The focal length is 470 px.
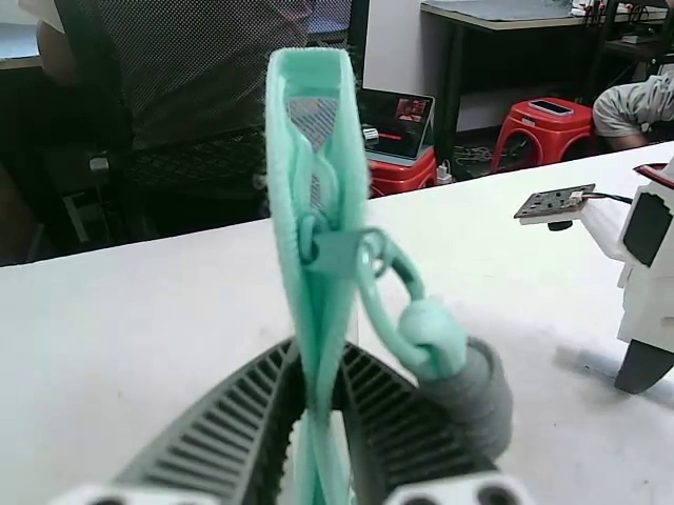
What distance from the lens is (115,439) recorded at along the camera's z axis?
291mm

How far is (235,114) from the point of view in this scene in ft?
2.934

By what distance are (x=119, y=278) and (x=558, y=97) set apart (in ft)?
9.982

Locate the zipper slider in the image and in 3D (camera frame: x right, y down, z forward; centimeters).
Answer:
[337,254], at (0.0, 0.0, 9.4)

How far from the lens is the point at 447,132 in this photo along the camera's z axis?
2.525 m

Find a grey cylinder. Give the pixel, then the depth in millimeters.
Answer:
(474, 392), 91 millimeters

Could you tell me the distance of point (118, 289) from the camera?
414 mm

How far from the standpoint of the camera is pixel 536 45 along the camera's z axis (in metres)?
2.613

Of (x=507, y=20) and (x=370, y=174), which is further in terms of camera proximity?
(x=507, y=20)

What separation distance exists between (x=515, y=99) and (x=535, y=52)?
10.49 inches

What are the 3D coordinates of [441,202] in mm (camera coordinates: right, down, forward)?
(115, -57, 526)

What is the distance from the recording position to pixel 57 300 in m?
0.405

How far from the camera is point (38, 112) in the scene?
135.5 centimetres

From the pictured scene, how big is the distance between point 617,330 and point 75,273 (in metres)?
0.457

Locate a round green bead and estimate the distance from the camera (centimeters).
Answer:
(432, 335), 8.8 centimeters

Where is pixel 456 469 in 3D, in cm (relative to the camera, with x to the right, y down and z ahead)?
(2.0, 3.7, 8.1)

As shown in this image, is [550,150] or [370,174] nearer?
[370,174]

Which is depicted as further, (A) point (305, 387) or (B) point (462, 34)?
(B) point (462, 34)

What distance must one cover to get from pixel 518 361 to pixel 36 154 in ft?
5.095

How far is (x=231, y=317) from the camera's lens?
1.247 ft
